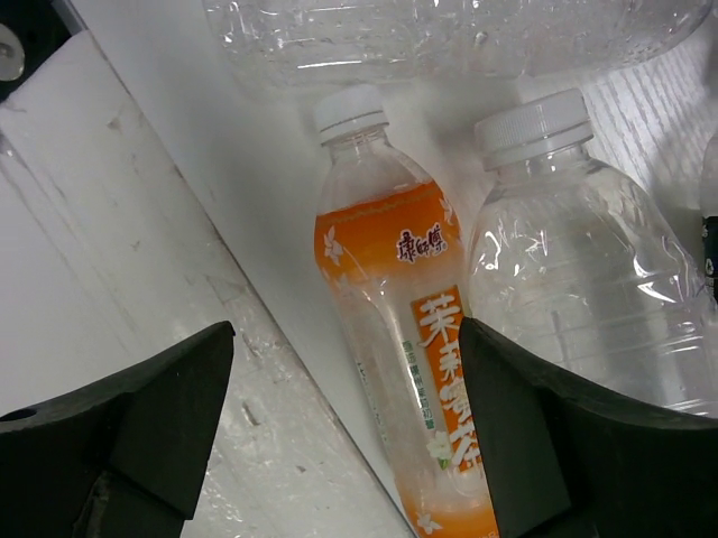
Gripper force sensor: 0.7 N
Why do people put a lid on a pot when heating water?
A lid keeps the heat in, so the water boils faster.
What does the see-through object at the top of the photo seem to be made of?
It seems to be made of clear plastic.
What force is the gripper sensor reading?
0.7 N
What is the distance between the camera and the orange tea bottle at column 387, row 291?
~17.2cm
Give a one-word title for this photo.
Bottles
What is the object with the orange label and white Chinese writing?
A drink bottle
